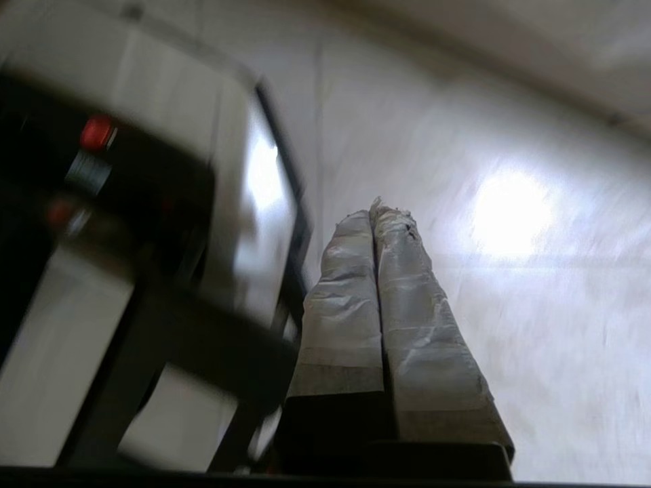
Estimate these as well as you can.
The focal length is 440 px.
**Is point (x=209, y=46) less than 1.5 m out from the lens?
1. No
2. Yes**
2

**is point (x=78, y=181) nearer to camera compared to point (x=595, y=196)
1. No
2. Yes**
2

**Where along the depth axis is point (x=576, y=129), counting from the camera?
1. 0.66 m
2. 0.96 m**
1

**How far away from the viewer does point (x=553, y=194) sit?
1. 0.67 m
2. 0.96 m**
1

